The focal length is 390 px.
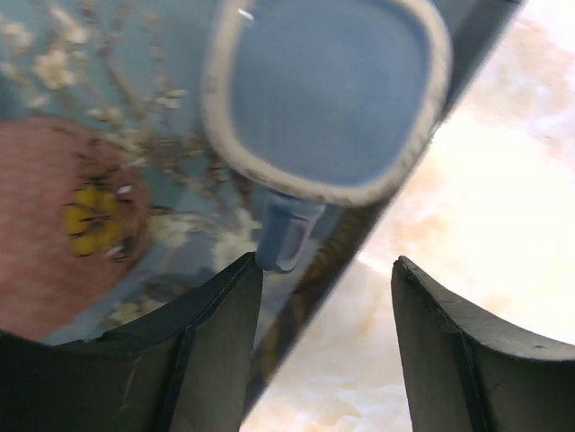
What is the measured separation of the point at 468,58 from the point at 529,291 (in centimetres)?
11.1

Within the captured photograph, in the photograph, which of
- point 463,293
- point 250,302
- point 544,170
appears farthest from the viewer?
point 463,293

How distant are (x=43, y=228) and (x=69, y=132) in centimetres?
5.0

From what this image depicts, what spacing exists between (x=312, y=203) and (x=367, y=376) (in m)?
0.121

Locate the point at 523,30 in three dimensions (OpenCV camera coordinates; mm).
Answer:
(90, -71, 139)

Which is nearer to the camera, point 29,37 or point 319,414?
point 29,37

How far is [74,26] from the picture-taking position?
158 millimetres

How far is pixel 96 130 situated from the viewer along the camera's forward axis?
0.170m

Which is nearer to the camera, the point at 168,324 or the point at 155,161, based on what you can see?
the point at 168,324

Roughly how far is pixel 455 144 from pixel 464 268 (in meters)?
0.058

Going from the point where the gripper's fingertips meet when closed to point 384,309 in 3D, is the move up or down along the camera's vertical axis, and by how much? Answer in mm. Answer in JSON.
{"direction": "down", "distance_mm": 26}

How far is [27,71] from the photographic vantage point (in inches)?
6.53

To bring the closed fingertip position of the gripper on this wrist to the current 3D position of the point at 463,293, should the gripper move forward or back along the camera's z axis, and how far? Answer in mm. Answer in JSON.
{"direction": "forward", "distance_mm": 29}

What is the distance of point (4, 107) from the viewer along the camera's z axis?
172mm

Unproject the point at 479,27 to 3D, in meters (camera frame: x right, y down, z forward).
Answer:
(0.071, -0.069, 0.136)

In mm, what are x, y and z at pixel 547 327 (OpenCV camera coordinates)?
(127, 54, 178)

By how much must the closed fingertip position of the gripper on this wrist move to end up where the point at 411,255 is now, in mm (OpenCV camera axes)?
(43, -1, 27)

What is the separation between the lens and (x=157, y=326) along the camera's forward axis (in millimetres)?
83

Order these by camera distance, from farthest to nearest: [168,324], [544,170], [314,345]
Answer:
[314,345], [544,170], [168,324]

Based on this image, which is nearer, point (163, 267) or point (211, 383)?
point (211, 383)

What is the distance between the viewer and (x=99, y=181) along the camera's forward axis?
0.492 ft

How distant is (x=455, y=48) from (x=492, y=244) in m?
0.087

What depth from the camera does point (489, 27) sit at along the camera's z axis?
0.443ft

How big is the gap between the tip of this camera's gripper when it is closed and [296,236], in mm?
22

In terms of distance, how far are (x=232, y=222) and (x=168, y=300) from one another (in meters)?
0.053

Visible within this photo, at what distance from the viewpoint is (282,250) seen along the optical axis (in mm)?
136

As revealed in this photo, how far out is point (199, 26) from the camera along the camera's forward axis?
15.1 cm
